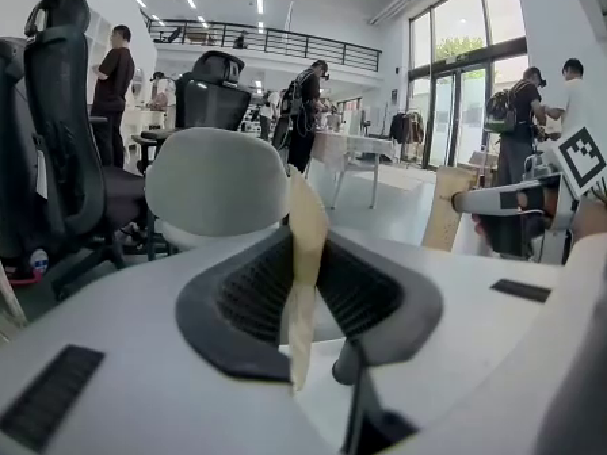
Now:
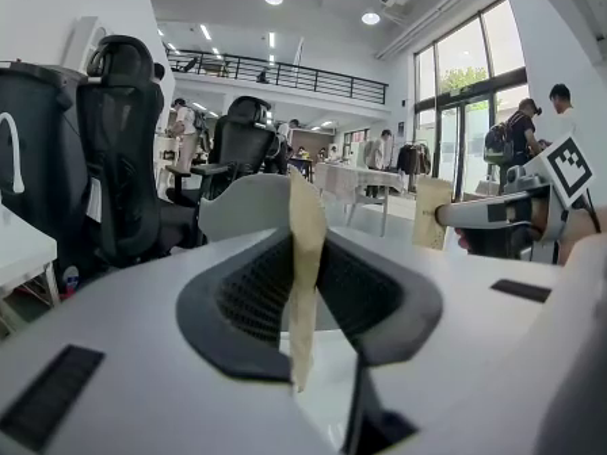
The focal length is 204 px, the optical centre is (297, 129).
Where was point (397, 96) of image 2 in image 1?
[391, 63]
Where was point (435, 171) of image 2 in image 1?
[428, 140]
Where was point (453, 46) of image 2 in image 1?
[450, 13]
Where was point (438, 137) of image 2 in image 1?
[432, 105]
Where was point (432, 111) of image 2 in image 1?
[427, 79]
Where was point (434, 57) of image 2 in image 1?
[430, 23]
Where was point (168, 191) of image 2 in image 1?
[138, 164]
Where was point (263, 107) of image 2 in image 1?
[233, 64]
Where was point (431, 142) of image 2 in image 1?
[425, 111]
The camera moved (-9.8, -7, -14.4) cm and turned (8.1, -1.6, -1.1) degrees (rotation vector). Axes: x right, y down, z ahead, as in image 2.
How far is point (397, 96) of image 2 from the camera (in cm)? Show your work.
Same point in image 1: (391, 63)
Lens distortion: too large to triangulate
Estimated depth ~ 558.8 cm
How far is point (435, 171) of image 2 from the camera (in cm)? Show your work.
Same point in image 1: (428, 140)
Lens distortion: too large to triangulate
Estimated depth ~ 434.0 cm
